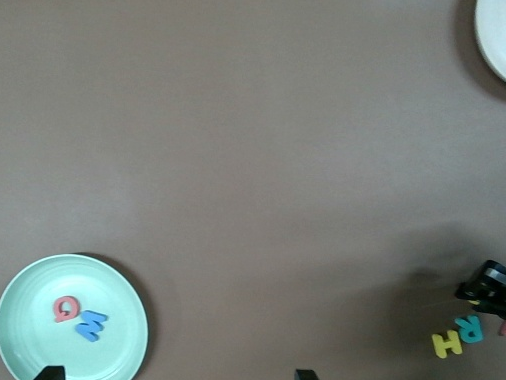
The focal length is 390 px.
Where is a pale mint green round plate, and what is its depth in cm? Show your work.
Pixel: (100, 367)
Endpoints: (1, 298), (143, 357)
Apparent size = √((143 − 1)² + (357 − 298)²) = 154 px
Physical size ≈ 19.9 cm
Depth = focal length × physical size / apparent size = 390 × 19.9 / 154 = 50.4 cm
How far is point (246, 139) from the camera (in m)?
0.500
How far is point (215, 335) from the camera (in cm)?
51.8
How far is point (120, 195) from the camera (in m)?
0.509
